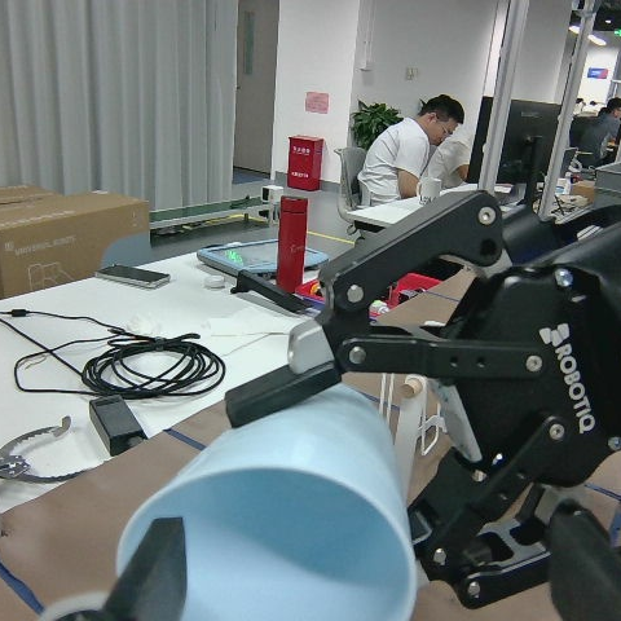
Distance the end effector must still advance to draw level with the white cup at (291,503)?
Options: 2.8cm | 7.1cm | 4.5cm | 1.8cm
2.8cm

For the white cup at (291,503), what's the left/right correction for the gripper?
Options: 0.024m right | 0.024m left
0.024m left

